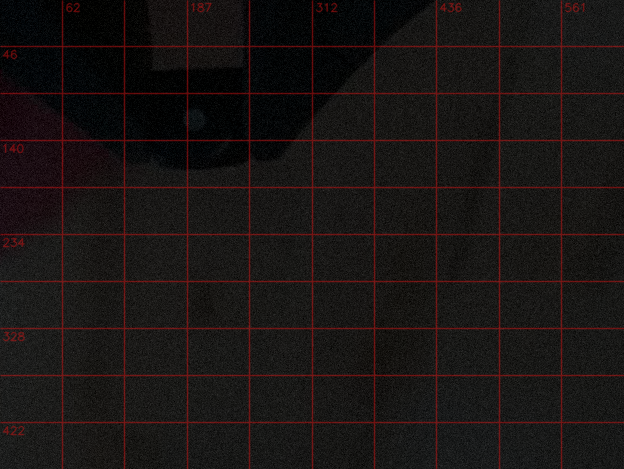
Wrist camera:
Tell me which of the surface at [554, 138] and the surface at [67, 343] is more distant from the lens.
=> the surface at [67, 343]
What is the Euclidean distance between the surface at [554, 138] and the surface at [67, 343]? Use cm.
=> about 19.6 cm
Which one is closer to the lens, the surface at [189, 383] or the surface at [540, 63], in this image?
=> the surface at [540, 63]
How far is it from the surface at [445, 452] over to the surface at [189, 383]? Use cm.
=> about 9.7 cm
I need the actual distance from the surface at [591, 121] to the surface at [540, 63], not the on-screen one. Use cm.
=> about 2.2 cm
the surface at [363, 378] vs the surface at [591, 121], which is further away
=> the surface at [363, 378]
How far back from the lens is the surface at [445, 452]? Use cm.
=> about 25.7 cm
